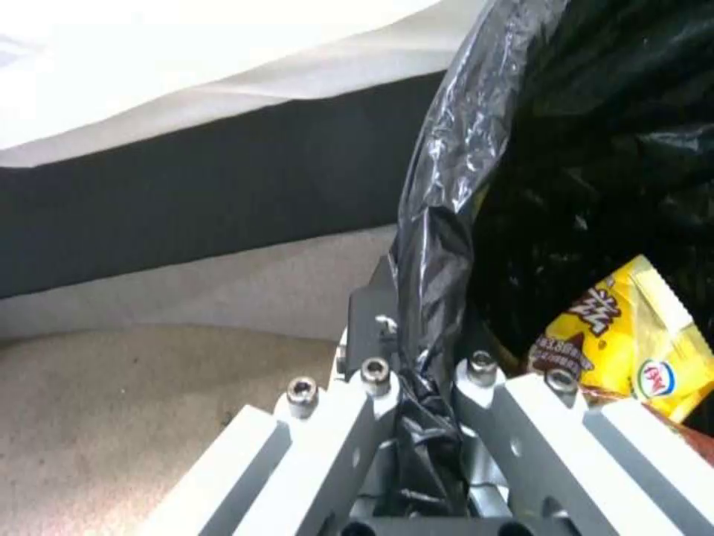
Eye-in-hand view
By my estimate, the surface at column 264, row 217 is 30.0 cm from the camera.
The surface at column 140, row 161 is at a depth of 26.5 cm.
The surface at column 43, row 190 is at a depth of 26.7 cm.
The surface at column 132, row 161 and the surface at column 312, row 86 sit about 14.1 cm from each other.
